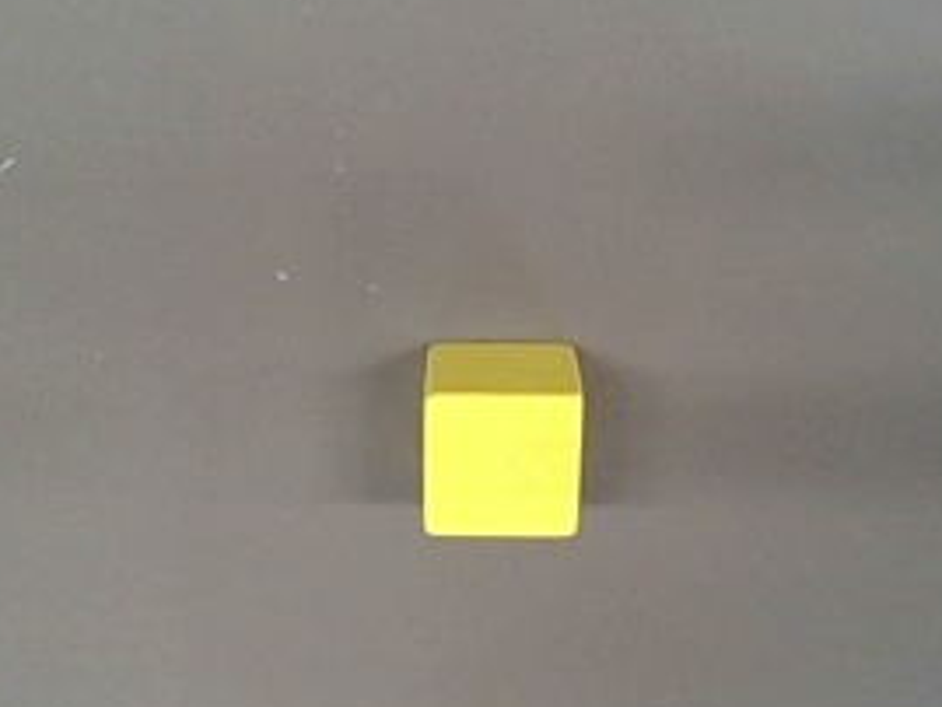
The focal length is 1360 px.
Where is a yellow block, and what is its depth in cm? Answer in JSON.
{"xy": [502, 404], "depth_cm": 41.6}
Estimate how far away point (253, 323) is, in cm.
46.0
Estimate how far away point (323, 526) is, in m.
0.489
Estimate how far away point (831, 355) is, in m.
0.458
